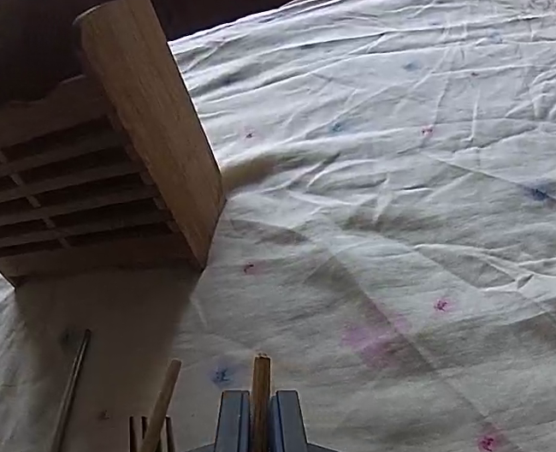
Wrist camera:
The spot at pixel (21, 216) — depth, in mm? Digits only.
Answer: 260
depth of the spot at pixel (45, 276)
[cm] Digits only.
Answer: 30.2
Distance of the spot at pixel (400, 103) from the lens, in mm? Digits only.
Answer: 324
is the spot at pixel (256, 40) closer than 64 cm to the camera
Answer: yes
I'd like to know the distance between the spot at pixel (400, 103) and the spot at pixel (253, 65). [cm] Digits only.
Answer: 14.9
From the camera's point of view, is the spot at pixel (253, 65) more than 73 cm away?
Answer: no
